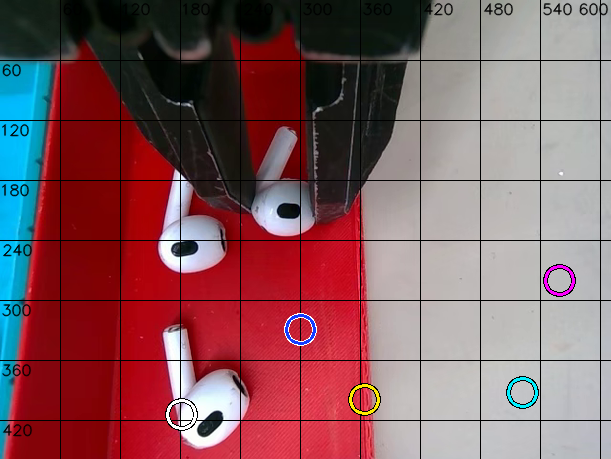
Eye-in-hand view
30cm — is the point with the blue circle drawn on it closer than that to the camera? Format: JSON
{"result": true}
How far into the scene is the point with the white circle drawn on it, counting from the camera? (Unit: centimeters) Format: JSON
{"result_cm": 9.7}
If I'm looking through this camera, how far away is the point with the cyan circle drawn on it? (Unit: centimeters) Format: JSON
{"result_cm": 10.7}
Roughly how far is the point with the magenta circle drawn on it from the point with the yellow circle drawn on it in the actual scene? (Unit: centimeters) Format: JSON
{"result_cm": 6.6}
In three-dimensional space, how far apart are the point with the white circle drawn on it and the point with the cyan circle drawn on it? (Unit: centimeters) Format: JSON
{"result_cm": 9.3}
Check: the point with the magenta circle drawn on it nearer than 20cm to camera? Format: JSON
{"result": true}
